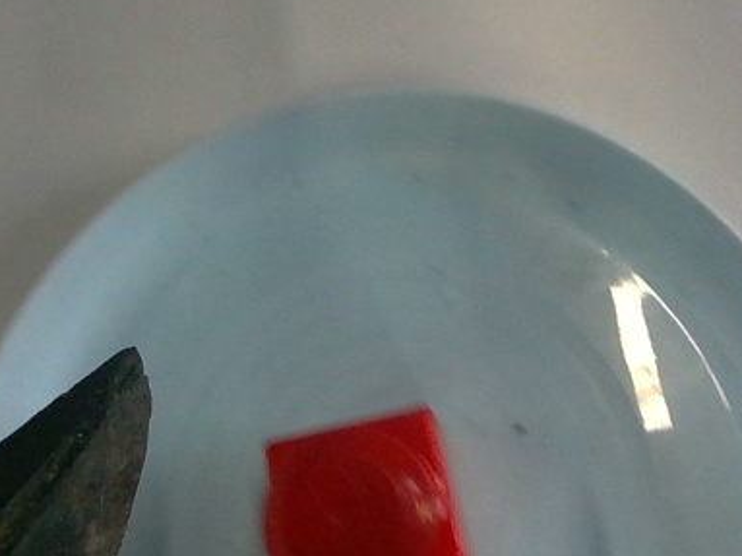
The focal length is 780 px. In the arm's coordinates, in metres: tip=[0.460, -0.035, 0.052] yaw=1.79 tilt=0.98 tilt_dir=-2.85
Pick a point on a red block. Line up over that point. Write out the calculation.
Red block: at (361, 512)
Spot straight below the gripper: (478, 459)
Offset right in the picture ≈ -0.017 m
Offset up in the picture ≈ -0.016 m
Picture right, in the arm's axes = (cos(yaw), sin(yaw)) = (cos(1.79), sin(1.79)) = (-0.217, 0.976)
Picture up, in the arm's axes = (-sin(yaw), cos(yaw)) = (-0.976, -0.217)
Move = offset right · picture right + offset up · picture up = -0.017 · (-0.217, 0.976) + (-0.016) · (-0.976, -0.217) = (0.019, -0.013) m
Goal = tip + move = (0.460, -0.035) + (0.019, -0.013) = (0.479, -0.048) m
Length of the move = √(0.019² + (-0.013)²) = 0.023 m
Lined up to begin with (within 0.02 m)? 0.023 ≥ 0.02, so no
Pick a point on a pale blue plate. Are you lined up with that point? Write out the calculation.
Pale blue plate: at (541, 245)
Spot straight below the gripper: (478, 459)
Offset right in the picture ≈ 0.016 m
Offset up in the picture ≈ 0.049 m
Picture right, in the arm's axes = (cos(yaw), sin(yaw)) = (cos(1.79), sin(1.79)) = (-0.217, 0.976)
Picture up, in the arm's axes = (-sin(yaw), cos(yaw)) = (-0.976, -0.217)
Move = offset right · picture right + offset up · picture up = 0.016 · (-0.217, 0.976) + 0.049 · (-0.976, -0.217) = (-0.051, 0.005) m
Goal = tip + move = (0.460, -0.035) + (-0.051, 0.005) = (0.409, -0.030) m
Length of the move = √((-0.051)² + 0.005²) = 0.051 m
Lined up (within 0.02 m)? 0.051 ≥ 0.02, so no
